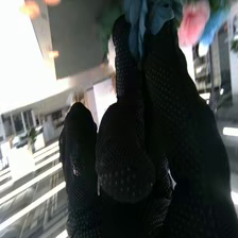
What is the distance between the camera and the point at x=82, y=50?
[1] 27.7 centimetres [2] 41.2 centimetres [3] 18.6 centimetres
3
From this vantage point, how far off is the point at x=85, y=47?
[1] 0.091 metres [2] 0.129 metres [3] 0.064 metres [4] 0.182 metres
4
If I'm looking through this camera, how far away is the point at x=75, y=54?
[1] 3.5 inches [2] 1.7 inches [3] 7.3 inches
3
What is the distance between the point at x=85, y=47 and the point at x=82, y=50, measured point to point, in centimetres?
0.7 centimetres.
